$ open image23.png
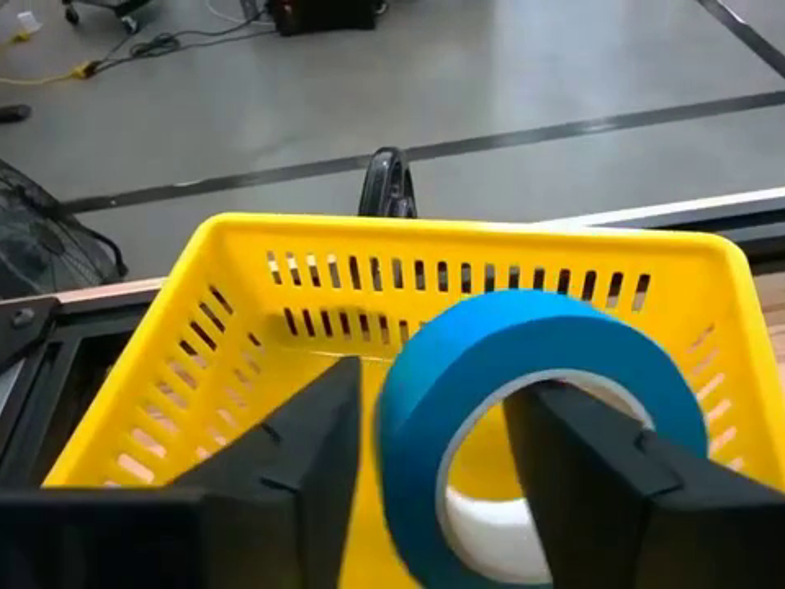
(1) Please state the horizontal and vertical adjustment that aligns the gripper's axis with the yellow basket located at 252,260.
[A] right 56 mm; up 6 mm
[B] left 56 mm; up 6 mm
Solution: [B]
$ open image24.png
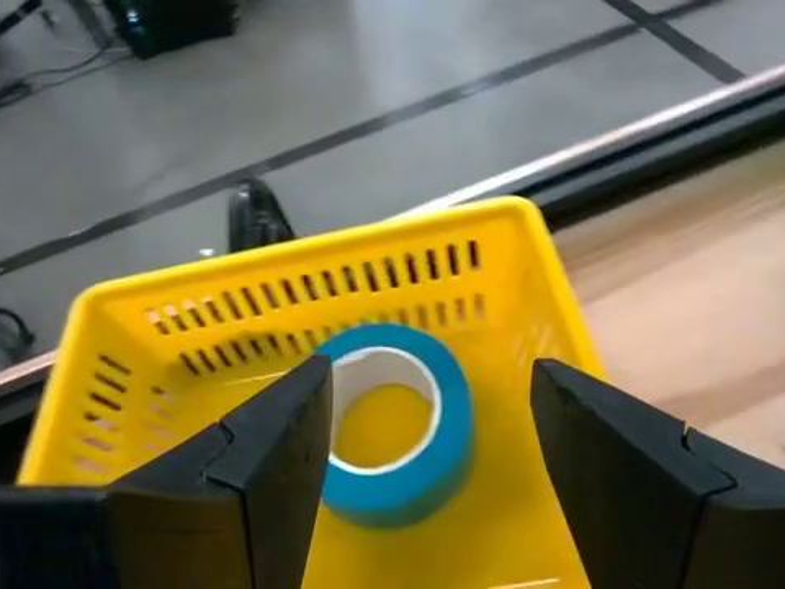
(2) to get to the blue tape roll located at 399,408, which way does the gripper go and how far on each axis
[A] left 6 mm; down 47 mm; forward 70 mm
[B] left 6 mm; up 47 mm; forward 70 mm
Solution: [A]
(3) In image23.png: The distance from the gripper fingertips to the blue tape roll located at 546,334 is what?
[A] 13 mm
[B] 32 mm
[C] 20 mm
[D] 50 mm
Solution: [B]
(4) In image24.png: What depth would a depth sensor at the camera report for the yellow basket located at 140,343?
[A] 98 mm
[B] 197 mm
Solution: [B]
